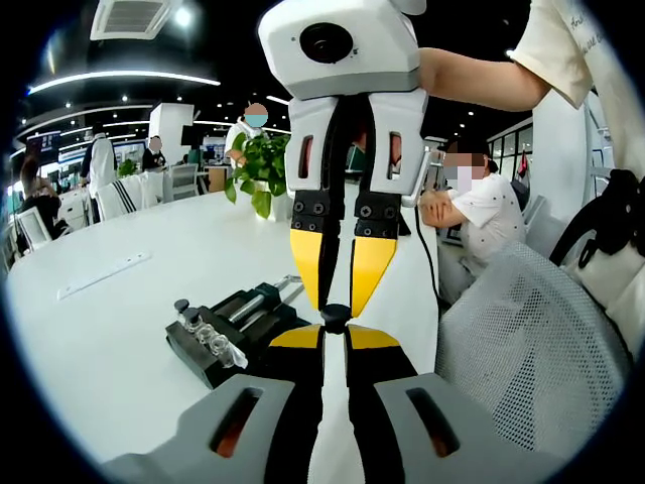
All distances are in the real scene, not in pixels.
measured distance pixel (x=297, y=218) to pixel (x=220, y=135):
626.6 centimetres.
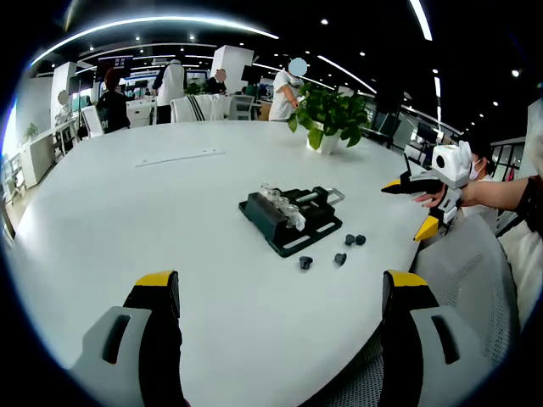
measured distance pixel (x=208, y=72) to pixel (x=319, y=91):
568.6 centimetres.
